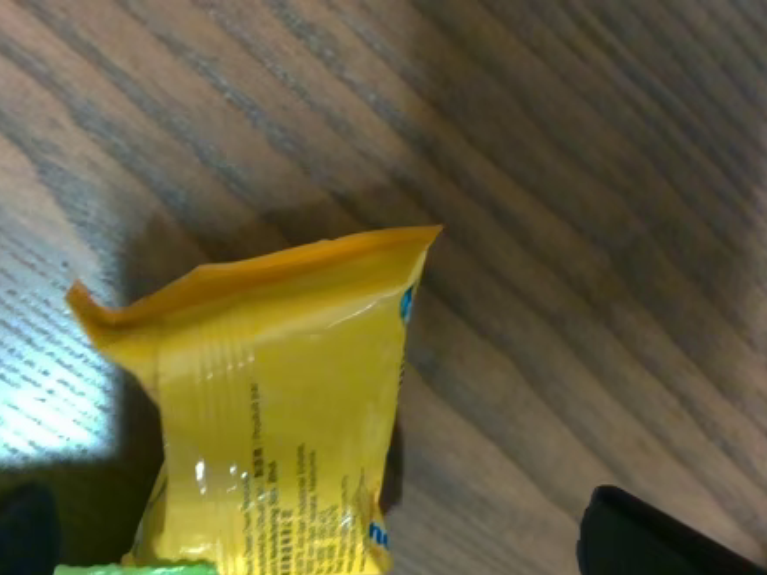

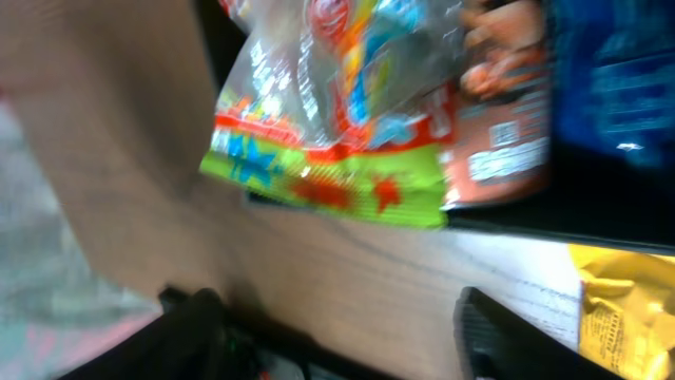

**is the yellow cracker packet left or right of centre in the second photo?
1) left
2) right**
2

